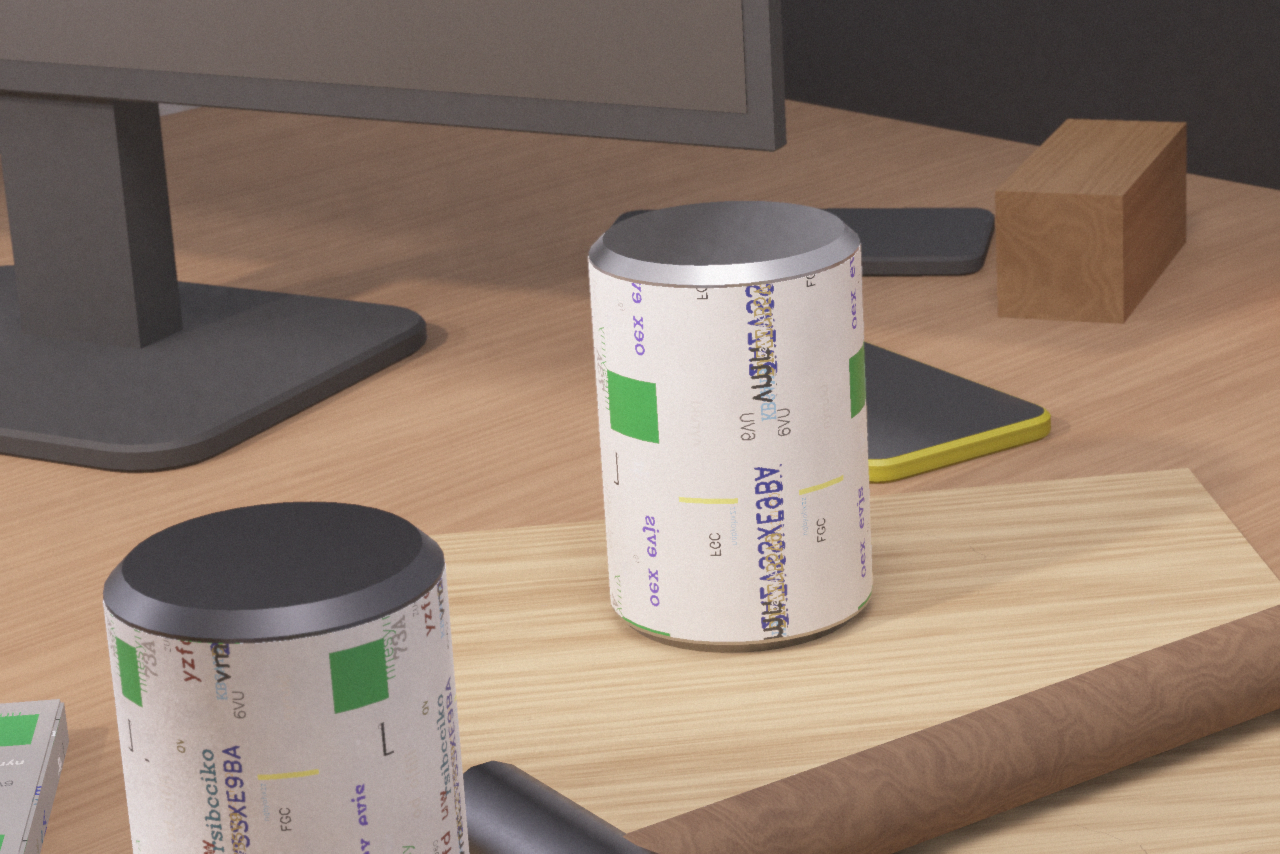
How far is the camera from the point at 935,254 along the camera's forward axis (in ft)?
3.940

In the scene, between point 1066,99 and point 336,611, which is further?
point 1066,99

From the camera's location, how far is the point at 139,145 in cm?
112.3

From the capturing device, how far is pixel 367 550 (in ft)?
1.993

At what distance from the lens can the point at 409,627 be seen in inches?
23.37

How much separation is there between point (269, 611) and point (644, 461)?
0.278 metres

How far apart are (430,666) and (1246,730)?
276 mm

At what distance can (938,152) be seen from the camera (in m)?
1.385

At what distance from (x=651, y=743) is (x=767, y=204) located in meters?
0.165

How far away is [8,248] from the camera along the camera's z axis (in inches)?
51.98

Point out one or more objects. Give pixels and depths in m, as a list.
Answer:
- can (733, 423): 0.837 m

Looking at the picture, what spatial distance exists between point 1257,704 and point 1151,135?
17.62 inches

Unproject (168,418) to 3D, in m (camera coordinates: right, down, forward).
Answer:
(-0.158, -0.003, 1.058)

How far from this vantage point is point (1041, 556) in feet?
3.009

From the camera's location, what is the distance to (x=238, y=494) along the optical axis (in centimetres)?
101.2

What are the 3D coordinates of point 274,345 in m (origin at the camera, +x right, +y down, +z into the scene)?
(-0.131, -0.029, 1.131)

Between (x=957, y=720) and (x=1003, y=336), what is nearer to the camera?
(x=957, y=720)

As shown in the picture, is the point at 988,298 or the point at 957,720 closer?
the point at 957,720
